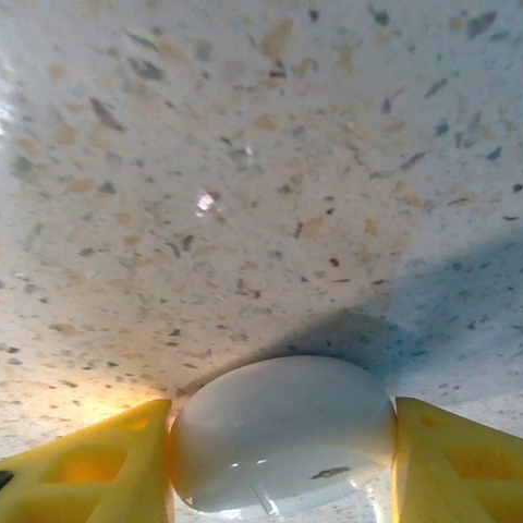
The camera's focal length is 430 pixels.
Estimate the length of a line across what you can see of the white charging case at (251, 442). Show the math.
Real span ≈ 4.5 cm
Opposite edges: (170, 463), (393, 407)
Span in the image = √((393 − 170)² + (463 − 407)²) = 230 px
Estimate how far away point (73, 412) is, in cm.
9.2
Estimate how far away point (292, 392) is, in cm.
7.7
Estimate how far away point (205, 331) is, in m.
0.08
